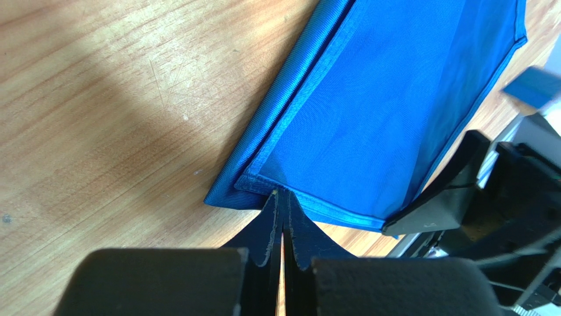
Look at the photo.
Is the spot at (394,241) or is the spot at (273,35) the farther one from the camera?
the spot at (394,241)

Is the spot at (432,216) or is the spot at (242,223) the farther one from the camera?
the spot at (432,216)

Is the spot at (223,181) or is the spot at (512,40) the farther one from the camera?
the spot at (512,40)

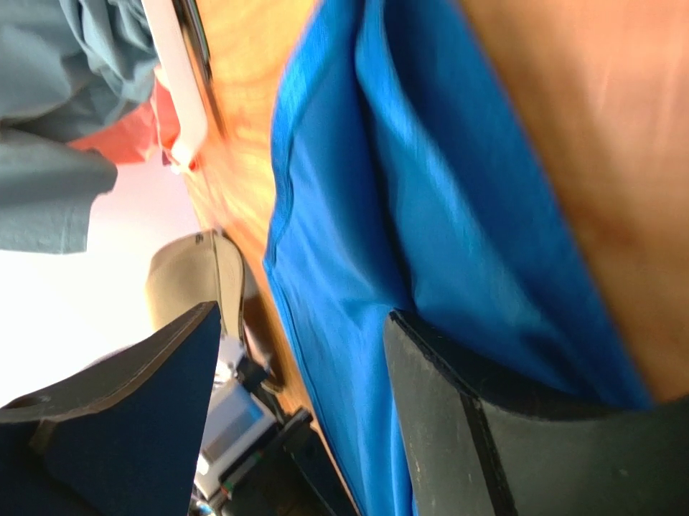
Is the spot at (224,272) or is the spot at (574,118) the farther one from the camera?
the spot at (224,272)

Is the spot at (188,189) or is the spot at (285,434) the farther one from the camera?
the spot at (188,189)

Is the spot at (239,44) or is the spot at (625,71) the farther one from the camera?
the spot at (239,44)

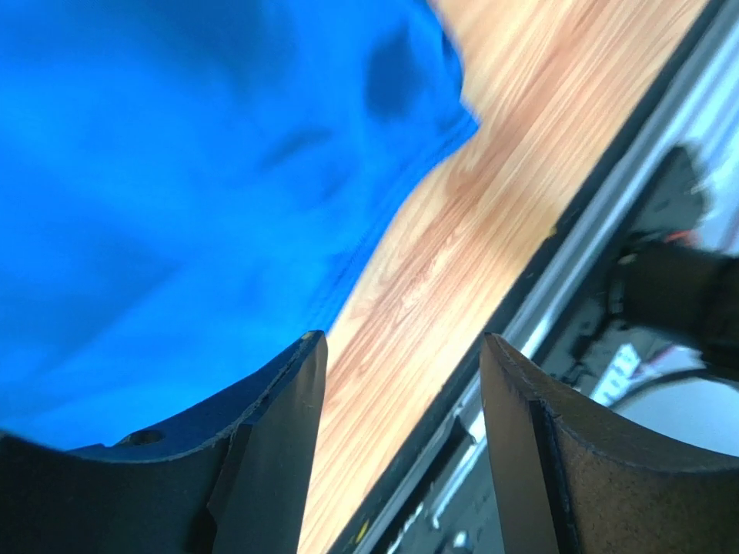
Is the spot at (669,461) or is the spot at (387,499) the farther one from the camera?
the spot at (387,499)

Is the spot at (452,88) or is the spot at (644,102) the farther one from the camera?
the spot at (644,102)

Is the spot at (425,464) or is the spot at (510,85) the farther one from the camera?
the spot at (425,464)

